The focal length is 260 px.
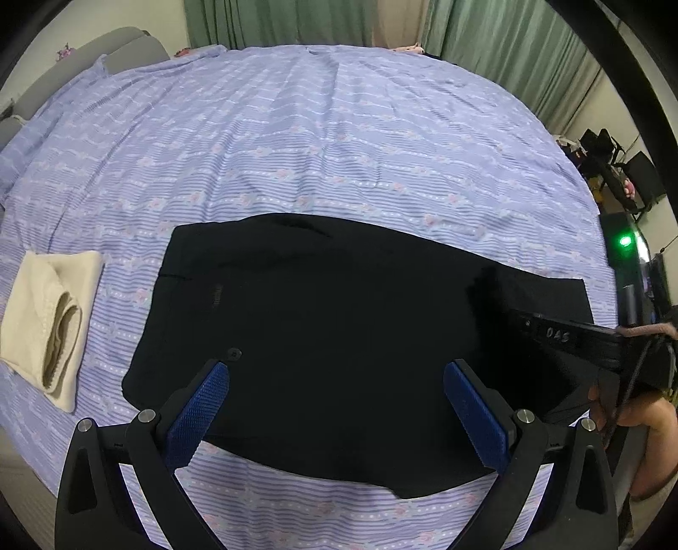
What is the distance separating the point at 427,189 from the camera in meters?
0.35

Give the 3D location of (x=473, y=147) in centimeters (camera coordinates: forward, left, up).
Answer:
(42.5, -28.0, 28.6)

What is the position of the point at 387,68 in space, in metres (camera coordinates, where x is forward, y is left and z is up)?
(0.599, -0.163, 0.692)

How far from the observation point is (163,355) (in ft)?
0.75

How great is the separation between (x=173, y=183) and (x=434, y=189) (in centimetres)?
41.0

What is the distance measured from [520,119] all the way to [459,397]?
41.04 inches

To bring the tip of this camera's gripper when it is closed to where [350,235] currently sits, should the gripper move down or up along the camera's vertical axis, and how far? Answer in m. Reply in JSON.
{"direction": "up", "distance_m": 0.092}

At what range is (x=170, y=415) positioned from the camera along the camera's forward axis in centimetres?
6.5

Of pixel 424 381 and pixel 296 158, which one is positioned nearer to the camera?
pixel 424 381

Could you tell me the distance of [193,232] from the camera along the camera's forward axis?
0.912ft

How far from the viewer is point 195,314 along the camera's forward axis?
249 mm

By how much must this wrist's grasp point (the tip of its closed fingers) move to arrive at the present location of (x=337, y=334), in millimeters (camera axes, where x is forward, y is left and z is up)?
(122, -1, -12)

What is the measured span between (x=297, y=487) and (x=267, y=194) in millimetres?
354

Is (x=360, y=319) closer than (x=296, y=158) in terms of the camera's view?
Yes

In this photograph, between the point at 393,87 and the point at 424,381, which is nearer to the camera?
the point at 424,381

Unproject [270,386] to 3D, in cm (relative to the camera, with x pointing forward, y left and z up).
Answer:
(22.9, 6.3, -9.4)

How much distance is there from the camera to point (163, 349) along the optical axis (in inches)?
9.05

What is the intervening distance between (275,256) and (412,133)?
35.7 centimetres

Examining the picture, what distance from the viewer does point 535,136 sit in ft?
1.87

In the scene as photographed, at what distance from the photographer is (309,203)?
1.067 ft

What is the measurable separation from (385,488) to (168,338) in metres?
0.28

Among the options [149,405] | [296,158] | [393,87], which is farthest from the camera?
[393,87]

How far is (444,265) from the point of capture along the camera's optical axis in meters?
0.29

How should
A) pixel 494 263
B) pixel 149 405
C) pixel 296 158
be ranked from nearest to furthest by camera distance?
pixel 149 405, pixel 494 263, pixel 296 158

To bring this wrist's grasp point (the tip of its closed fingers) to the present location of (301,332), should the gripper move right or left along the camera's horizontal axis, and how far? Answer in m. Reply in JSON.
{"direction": "left", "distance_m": 0.034}

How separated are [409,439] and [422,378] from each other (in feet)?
0.21

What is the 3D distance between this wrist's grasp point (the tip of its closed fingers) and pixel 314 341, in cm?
12.2
